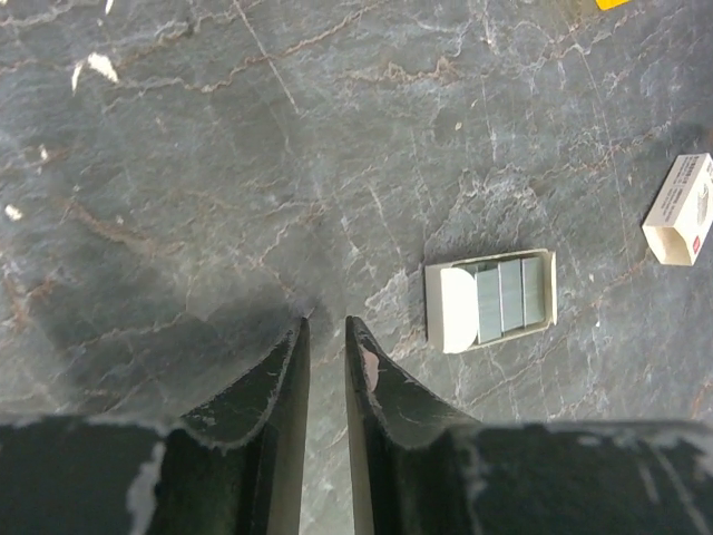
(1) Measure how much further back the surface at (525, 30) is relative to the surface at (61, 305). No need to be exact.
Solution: about 9 cm
